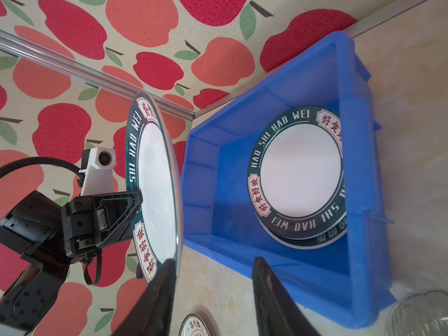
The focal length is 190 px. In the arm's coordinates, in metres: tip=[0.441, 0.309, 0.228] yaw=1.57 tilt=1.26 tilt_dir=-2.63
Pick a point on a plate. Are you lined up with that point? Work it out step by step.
Plate: pixel (156, 180)
Spot straight below the gripper: (378, 267)
Offset right in the picture: about -0.096 m
Offset up in the picture: about 0.079 m
Picture right, in the arm's axes = (cos(yaw), sin(yaw)) = (cos(1.57), sin(1.57)) = (0.001, 1.000)
Picture up, in the arm's axes = (-sin(yaw), cos(yaw)) = (-1.000, 0.001)
Move = offset right * picture right + offset up * picture up = -0.096 * (0.001, 1.000) + 0.079 * (-1.000, 0.001) = (-0.079, -0.096) m
Goal = tip + move = (0.441, 0.309) + (-0.079, -0.096) = (0.362, 0.213) m
Length of the move = sqrt((-0.079)^2 + (-0.096)^2) = 0.124 m
Lined up (within 0.02 m)? 0.124 >= 0.02, so no
